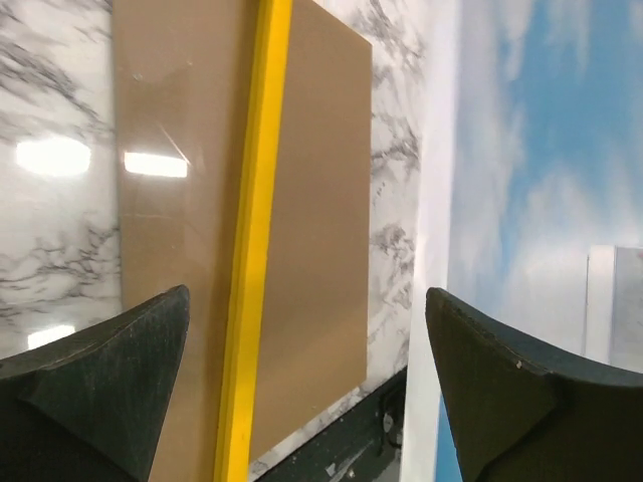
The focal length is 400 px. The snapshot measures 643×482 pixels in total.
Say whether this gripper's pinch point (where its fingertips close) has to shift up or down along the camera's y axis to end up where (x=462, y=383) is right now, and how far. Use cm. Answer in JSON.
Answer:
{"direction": "down", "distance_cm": 1.9}

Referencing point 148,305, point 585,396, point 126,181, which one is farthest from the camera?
point 126,181

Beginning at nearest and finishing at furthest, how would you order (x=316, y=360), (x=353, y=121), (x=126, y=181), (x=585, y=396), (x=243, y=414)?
(x=585, y=396) → (x=126, y=181) → (x=243, y=414) → (x=316, y=360) → (x=353, y=121)

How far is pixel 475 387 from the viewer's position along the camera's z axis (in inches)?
3.93

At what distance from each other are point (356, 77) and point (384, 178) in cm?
13.2

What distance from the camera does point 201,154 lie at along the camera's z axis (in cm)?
27.4

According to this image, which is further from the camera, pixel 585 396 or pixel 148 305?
pixel 148 305

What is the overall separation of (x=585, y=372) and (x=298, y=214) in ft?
1.009

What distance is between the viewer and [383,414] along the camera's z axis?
0.541 m

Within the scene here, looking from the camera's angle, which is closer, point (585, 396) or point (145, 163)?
point (585, 396)

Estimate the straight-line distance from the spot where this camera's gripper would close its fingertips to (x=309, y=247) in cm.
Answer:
23.4

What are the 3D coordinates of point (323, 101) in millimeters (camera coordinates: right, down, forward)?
(-2, -143, 390)

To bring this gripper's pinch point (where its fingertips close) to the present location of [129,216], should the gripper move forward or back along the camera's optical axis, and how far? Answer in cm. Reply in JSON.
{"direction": "forward", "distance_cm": 8.4}

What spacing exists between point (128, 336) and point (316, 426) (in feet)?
1.177

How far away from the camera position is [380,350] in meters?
0.534

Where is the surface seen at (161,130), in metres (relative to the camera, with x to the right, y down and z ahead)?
(-0.103, -0.073, 0.247)

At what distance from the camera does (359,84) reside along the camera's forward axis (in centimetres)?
44.5

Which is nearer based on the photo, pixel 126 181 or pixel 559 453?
pixel 559 453

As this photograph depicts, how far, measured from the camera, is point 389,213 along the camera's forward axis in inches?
20.88

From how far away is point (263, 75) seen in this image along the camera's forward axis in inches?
11.33

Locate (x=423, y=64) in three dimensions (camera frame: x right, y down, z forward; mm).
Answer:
(152, -279, 602)

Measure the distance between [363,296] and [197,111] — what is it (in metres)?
0.292

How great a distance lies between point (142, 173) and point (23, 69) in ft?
0.240

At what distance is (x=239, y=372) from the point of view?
283 mm

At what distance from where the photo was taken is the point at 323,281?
0.404m

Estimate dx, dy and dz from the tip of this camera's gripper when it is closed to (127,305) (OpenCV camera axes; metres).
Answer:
(-0.112, 0.017, 0.086)

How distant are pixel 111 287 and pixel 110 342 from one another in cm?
15.2
